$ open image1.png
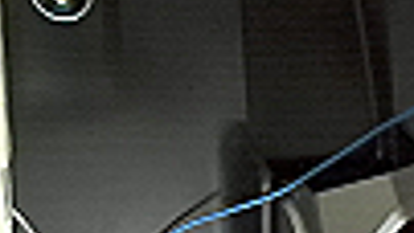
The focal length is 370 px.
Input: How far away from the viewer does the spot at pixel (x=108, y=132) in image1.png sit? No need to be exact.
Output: 0.36 m
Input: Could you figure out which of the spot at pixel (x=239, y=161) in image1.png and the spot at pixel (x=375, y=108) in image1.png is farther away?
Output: the spot at pixel (x=375, y=108) in image1.png
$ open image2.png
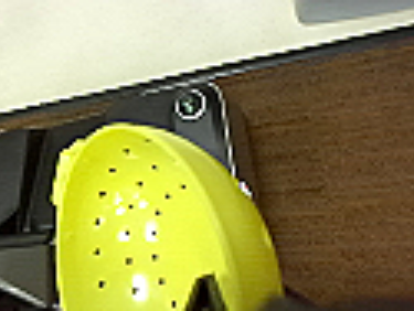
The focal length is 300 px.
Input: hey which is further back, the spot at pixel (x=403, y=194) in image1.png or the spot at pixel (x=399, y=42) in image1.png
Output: the spot at pixel (x=399, y=42) in image1.png
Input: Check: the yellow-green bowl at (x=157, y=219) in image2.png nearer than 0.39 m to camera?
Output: yes
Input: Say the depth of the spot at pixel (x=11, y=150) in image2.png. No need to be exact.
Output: 0.61 m
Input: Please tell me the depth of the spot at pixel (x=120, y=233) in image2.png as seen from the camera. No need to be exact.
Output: 0.20 m
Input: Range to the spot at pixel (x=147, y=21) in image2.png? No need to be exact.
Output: 0.93 m
